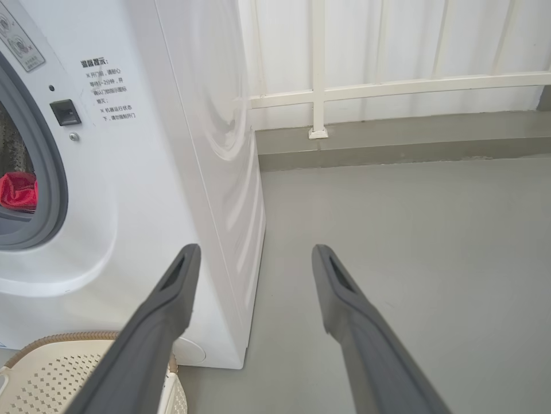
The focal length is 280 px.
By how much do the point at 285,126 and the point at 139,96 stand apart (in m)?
0.999

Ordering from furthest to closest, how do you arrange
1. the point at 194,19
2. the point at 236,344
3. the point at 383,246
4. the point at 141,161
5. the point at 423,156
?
the point at 423,156 → the point at 383,246 → the point at 236,344 → the point at 194,19 → the point at 141,161

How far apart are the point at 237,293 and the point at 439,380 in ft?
1.139

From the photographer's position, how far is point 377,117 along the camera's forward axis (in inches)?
46.22

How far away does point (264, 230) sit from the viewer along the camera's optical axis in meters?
0.788

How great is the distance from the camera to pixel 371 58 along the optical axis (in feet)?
3.256

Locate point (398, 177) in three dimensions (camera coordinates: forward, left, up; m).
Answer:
(0.953, -0.399, 0.093)

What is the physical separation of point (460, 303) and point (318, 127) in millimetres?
720

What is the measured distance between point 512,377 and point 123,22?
67.4cm

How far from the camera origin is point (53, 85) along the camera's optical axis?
22.6 centimetres

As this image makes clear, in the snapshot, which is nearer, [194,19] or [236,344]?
[194,19]

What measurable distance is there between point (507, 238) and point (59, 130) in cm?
88.2

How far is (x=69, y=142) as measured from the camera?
25.7 centimetres

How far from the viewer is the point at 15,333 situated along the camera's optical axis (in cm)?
47.5

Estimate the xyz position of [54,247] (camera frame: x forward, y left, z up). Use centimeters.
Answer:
(35.3, 30.3, -5.6)

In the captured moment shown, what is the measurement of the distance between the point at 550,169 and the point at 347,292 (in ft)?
3.794

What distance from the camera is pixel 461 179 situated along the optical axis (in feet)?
2.976

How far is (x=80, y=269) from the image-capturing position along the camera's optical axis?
367 millimetres

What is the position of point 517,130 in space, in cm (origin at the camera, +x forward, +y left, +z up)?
(97.6, -79.6, 25.1)

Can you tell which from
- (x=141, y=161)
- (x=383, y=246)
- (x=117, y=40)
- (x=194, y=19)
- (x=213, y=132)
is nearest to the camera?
(x=117, y=40)

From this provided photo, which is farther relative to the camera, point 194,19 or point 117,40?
point 194,19

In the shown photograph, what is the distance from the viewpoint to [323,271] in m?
0.088
